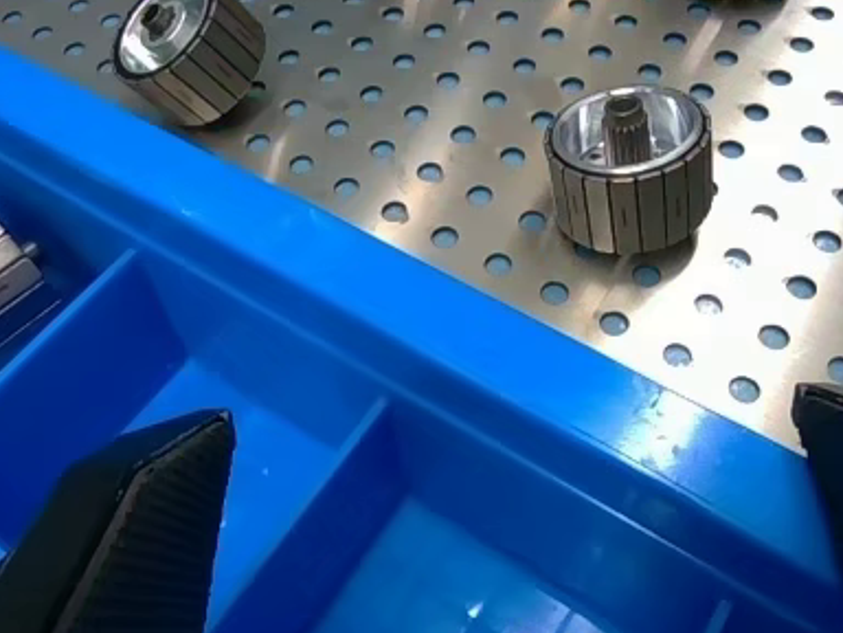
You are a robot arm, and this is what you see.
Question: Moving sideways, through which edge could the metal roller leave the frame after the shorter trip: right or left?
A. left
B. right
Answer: B

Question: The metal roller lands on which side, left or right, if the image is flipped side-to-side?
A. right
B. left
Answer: B

